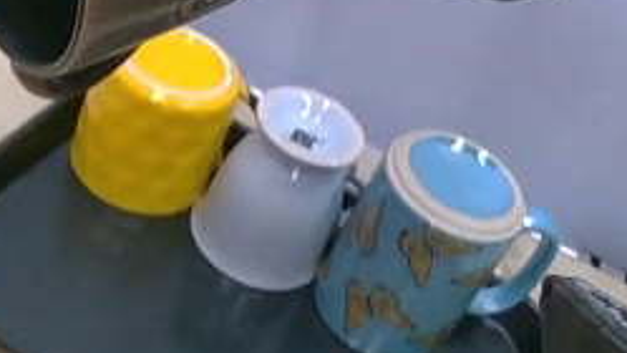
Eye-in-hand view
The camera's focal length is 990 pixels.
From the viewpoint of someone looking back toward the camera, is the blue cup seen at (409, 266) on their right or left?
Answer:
left
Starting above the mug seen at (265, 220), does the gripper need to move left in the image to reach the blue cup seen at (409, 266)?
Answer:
no
